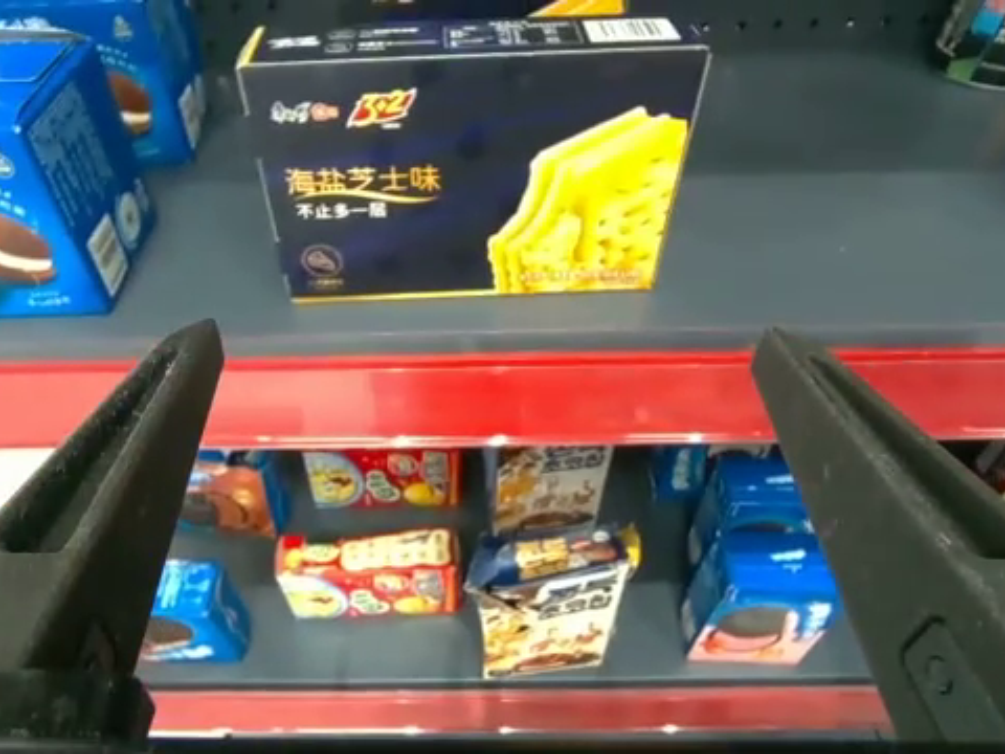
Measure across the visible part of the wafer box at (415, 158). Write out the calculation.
Actual size ≈ 15.6 cm
Edges: (258, 162), (683, 153)
Apparent size = √((683 − 258)² + (162 − 153)²) = 425 px
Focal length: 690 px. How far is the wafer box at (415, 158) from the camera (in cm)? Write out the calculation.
Depth = focal length × actual size ÷ apparent size = 690 × 15.6 ÷ 425 = 25.3 cm
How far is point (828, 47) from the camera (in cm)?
46.0
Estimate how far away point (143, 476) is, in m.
0.09
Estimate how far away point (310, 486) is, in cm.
66.7
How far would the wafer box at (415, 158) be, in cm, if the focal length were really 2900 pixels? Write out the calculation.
Depth = focal length × actual size ÷ apparent size = 2900 × 15.6 ÷ 425 = 106.4 cm
